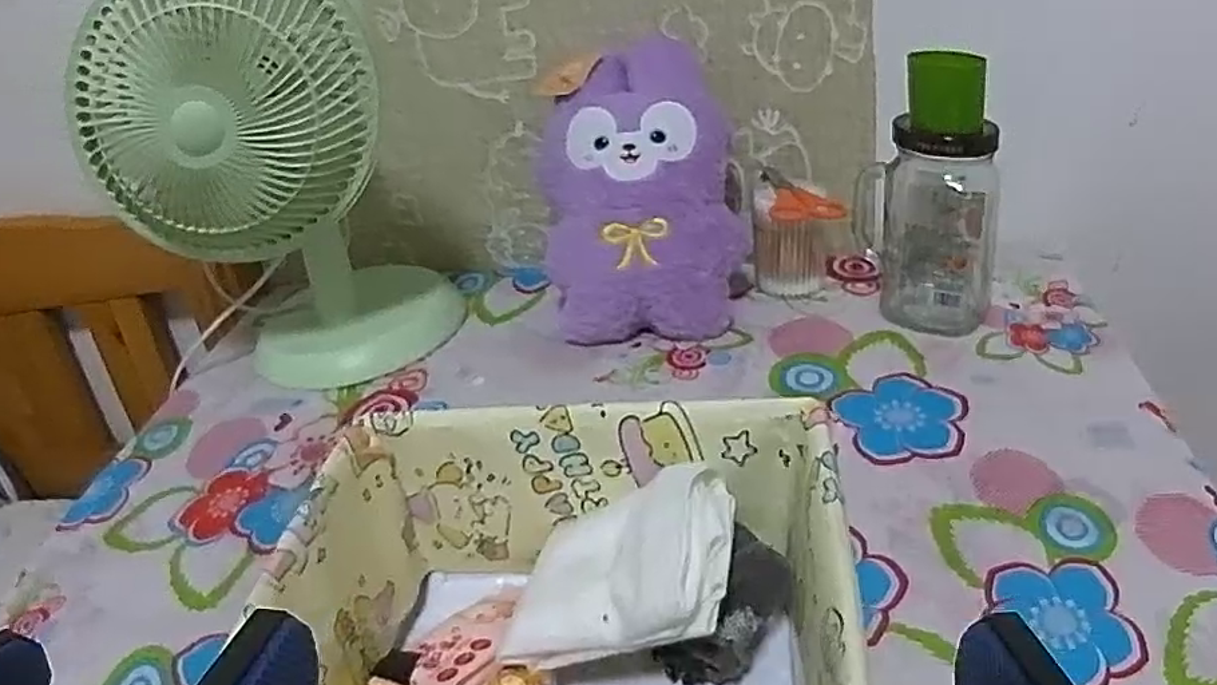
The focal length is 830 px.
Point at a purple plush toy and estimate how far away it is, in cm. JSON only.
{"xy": [651, 244], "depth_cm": 53.9}
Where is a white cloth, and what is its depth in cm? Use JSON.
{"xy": [629, 575], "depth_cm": 28.3}
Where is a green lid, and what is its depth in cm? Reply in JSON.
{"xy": [942, 75], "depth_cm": 45.7}
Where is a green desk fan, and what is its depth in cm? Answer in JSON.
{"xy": [221, 68], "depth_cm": 40.3}
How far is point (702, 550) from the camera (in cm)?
27.8
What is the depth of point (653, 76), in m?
0.569
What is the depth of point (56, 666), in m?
0.343
